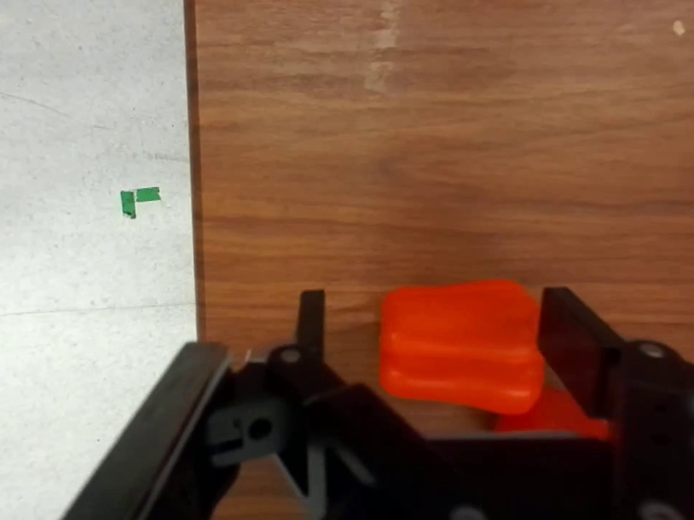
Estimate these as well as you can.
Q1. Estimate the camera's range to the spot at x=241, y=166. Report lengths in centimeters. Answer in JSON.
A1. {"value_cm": 21.2}

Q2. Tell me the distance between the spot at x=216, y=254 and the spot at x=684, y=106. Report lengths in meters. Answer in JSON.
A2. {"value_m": 0.195}

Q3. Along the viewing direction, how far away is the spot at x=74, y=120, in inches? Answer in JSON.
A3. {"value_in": 35.7}

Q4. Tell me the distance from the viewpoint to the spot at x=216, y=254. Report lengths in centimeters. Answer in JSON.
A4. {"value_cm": 21.6}

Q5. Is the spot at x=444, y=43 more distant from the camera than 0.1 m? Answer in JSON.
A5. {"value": true}

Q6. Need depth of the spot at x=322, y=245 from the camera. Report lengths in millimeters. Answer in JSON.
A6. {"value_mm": 216}

